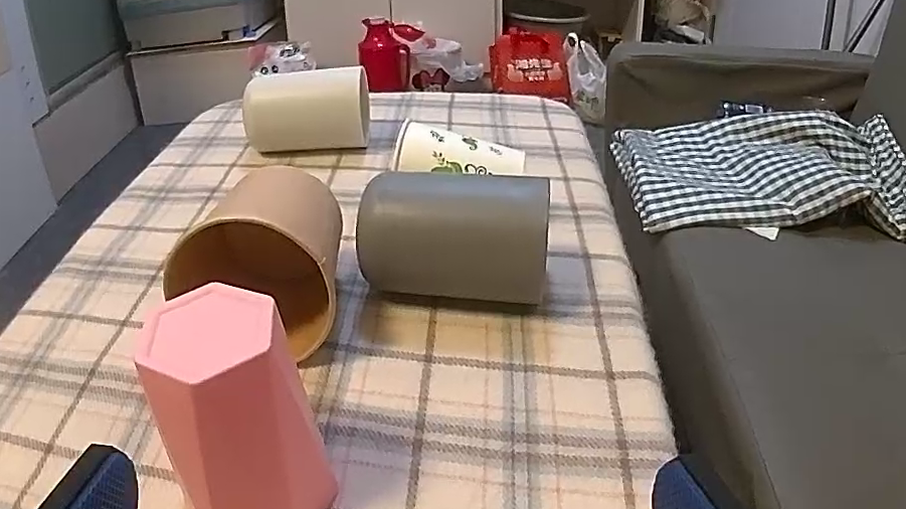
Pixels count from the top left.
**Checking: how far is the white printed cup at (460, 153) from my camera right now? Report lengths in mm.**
386mm

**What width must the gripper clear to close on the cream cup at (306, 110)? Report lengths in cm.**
7.0cm

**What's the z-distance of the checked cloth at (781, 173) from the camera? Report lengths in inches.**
31.3in

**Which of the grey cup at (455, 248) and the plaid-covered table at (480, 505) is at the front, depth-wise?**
The plaid-covered table

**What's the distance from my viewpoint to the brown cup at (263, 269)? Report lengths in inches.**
14.9in

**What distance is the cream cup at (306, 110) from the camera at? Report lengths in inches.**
19.6in

